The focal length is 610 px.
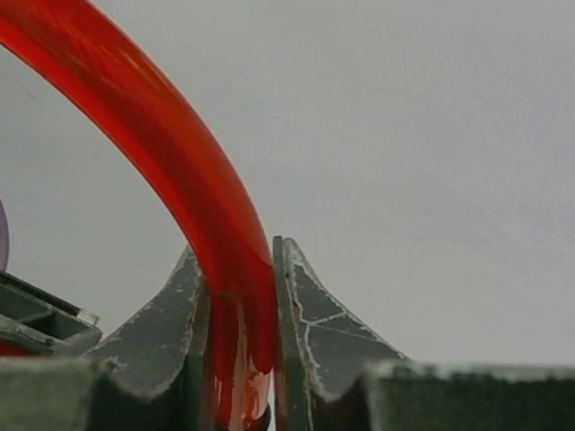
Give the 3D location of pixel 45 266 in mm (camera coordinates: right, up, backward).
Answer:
(-272, -57, -677)

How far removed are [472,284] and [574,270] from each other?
0.11 meters

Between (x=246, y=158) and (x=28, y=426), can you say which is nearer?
(x=28, y=426)

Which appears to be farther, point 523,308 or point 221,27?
point 523,308

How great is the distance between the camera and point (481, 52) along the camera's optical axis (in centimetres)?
61.6

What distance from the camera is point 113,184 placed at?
0.65 metres

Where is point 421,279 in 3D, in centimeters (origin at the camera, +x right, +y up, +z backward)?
(15.0, -7.1, -70.4)

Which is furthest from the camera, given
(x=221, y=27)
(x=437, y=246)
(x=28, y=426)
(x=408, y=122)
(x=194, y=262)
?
(x=437, y=246)

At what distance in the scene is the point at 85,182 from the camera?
0.65 m

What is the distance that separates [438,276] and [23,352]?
0.56 metres

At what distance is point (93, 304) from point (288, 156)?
0.927 feet

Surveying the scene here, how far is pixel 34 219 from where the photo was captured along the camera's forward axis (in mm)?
658

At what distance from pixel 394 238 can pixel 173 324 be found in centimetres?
60.8

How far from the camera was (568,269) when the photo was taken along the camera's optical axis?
0.71 meters

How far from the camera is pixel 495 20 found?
23.80 inches

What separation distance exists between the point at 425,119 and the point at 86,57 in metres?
0.58

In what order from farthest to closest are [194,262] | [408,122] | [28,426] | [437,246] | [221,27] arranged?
[437,246] → [408,122] → [221,27] → [194,262] → [28,426]

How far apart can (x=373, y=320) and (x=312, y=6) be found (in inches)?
14.09

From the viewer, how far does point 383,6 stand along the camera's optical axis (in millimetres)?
596

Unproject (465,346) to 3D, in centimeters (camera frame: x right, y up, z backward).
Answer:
(20.8, -15.3, -73.9)

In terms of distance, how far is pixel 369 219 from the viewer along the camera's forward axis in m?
0.68

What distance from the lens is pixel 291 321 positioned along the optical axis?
0.09 metres

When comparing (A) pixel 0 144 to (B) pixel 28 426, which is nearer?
(B) pixel 28 426
